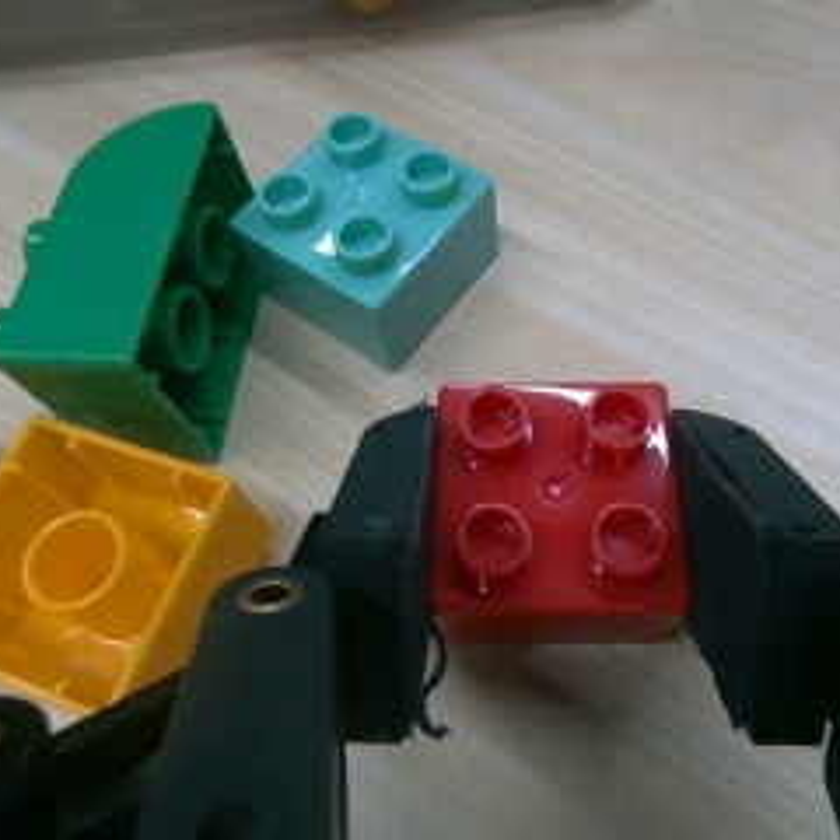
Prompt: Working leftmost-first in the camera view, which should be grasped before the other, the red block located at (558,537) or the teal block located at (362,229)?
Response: the teal block

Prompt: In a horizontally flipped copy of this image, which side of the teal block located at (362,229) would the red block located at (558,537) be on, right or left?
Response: left

